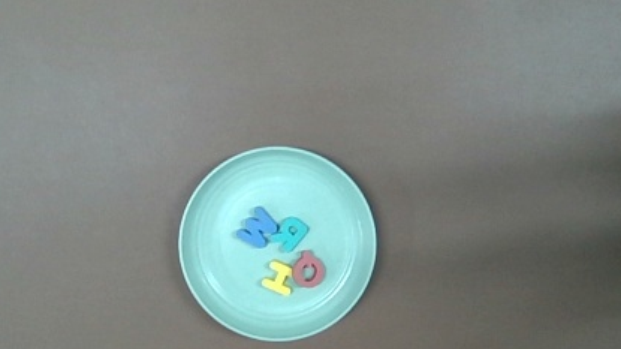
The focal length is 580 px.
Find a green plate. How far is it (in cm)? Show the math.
Location: (222, 256)
Edges: (178, 244), (377, 244)
Size in pixels = 377 − 178 = 199 px
True size ≈ 20.2 cm
Distance from the camera = focal length × true size ÷ size in pixels = 580 × 20.2 ÷ 199 = 58.9 cm
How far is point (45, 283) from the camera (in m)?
0.62
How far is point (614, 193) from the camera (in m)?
0.61
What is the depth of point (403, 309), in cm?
62.5
